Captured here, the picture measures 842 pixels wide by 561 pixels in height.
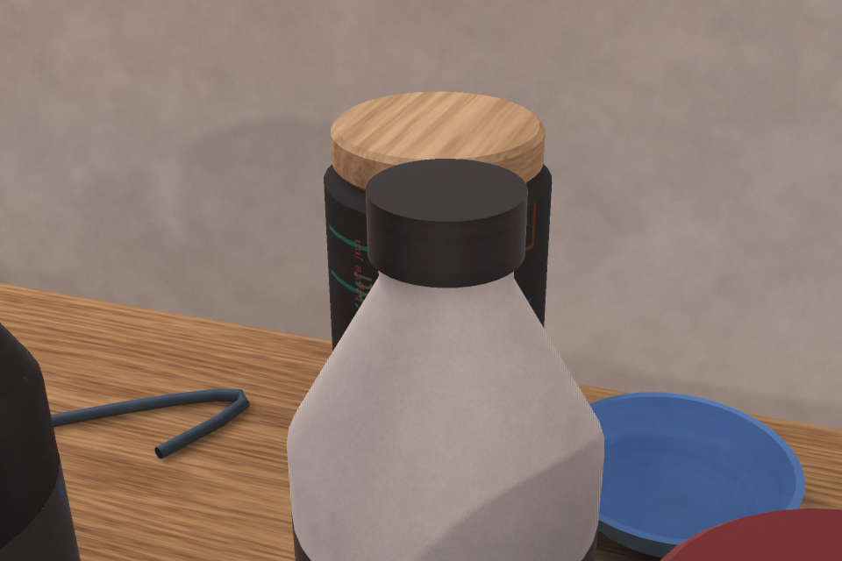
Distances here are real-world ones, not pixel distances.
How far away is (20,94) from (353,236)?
469 mm

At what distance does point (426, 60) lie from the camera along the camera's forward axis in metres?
0.631

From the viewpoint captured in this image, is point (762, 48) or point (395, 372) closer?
point (395, 372)

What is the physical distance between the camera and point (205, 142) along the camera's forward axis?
2.322ft

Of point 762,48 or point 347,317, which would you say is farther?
point 762,48

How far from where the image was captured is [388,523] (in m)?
0.196

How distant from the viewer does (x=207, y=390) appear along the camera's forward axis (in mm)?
457

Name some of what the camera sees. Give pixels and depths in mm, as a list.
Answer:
- bowl (687, 469): 408 mm

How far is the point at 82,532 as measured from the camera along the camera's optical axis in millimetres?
385

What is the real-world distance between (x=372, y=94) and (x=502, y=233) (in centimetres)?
47.7

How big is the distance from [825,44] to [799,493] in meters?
0.285

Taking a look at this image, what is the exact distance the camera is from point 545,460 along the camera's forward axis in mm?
200

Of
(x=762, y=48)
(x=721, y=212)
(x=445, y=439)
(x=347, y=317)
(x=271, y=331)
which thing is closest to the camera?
(x=445, y=439)

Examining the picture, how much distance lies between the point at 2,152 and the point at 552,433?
2.179 feet

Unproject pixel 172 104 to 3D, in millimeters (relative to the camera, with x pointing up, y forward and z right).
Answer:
(116, 703, -163)

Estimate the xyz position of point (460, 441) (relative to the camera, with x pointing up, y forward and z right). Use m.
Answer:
(-0.029, 0.195, 0.007)

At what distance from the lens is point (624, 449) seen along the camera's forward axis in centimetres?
41.3

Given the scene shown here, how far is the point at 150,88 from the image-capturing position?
703mm
